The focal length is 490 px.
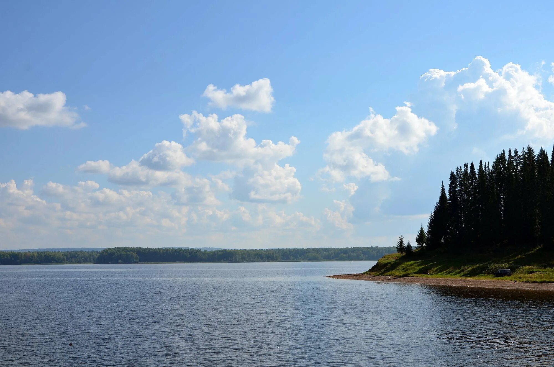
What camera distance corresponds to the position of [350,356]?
43.4 metres

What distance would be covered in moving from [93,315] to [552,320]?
62.5 m

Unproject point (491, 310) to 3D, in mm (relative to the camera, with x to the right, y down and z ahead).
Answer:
(30096, 17875, 68812)

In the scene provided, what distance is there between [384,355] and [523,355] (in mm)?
11734

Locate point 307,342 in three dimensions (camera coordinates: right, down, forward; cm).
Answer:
(308, 1631, 5022)

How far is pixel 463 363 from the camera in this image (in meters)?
40.5

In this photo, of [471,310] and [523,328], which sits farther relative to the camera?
[471,310]

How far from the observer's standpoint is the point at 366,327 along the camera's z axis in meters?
59.4

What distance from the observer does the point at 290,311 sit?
250ft

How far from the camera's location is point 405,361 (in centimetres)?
4150

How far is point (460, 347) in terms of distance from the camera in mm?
46500

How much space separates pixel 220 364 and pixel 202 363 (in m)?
1.67

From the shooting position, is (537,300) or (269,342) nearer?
(269,342)

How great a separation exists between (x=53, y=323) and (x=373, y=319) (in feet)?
141

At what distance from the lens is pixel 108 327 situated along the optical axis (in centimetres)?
6122

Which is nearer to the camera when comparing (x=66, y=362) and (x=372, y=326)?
(x=66, y=362)

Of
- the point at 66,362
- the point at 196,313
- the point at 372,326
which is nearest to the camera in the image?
the point at 66,362

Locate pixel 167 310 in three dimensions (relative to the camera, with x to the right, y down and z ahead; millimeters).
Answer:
(-17812, 20581, 79750)

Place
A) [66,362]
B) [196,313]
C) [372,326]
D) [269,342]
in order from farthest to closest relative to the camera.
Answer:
[196,313]
[372,326]
[269,342]
[66,362]

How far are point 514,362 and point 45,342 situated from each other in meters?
45.2

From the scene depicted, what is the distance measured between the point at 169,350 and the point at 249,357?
8.53 meters

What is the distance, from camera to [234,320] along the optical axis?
66688mm

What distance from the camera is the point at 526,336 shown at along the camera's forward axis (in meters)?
50.3
